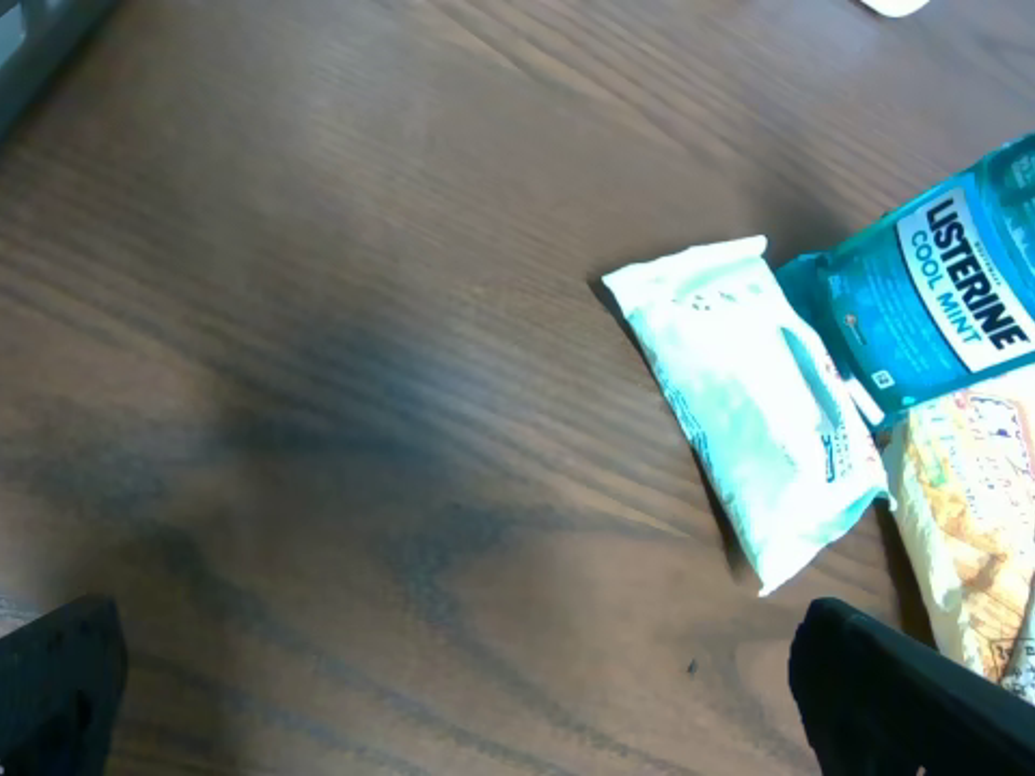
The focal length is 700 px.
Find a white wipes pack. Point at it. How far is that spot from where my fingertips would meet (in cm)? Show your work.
Where the fingertips would meet: at (445, 637), depth ≈ 9.5 cm
White wipes pack: at (751, 399), depth ≈ 23.6 cm
Ahead = object depth - fingertip depth = 23.6 - 9.5 = 14.1 cm
Right of the fingertips ≈ 10.2 cm
Down from the fingertips ≈ -3.0 cm
Total distance = √(ahead² + right² + down²) = √(14.1² + 10.2² + (-3.0)²) = 17.7 cm
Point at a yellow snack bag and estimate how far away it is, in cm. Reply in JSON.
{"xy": [999, 542], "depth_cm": 26.3}
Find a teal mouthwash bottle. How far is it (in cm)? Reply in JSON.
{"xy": [977, 268], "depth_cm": 22.3}
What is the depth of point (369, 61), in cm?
26.3
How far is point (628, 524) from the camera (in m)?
0.238
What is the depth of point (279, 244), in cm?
22.3
